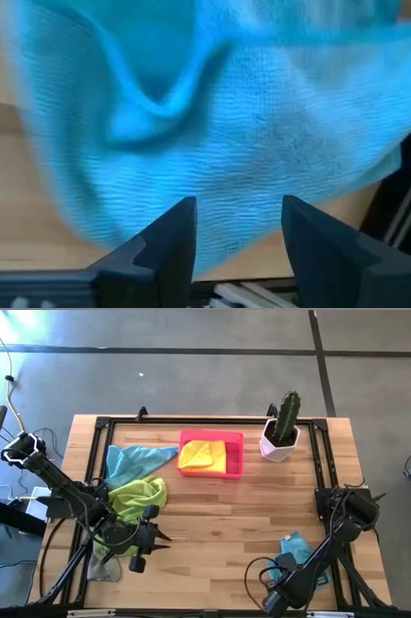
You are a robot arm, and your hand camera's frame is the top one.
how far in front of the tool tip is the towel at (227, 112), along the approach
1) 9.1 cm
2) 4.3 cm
2
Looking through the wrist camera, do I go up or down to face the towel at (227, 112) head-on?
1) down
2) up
2
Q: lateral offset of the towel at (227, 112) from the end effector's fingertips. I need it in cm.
0.3 cm left
